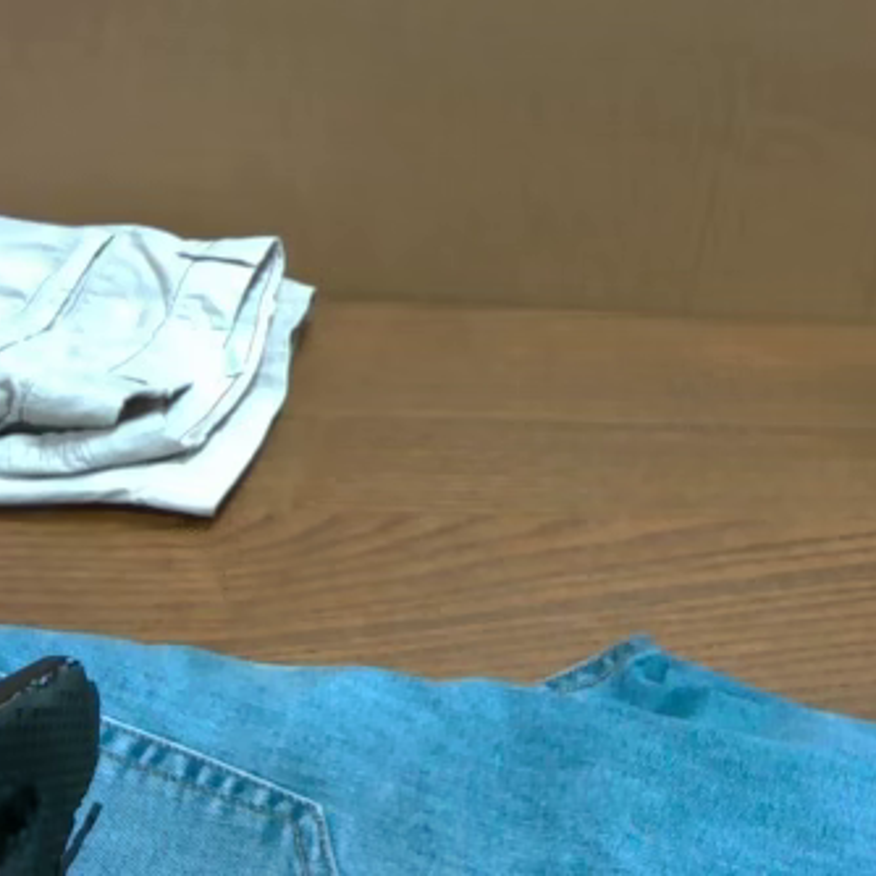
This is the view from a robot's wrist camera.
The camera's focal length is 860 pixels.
Euclidean distance to the off-white cloth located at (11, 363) from fingertips (inches): 16
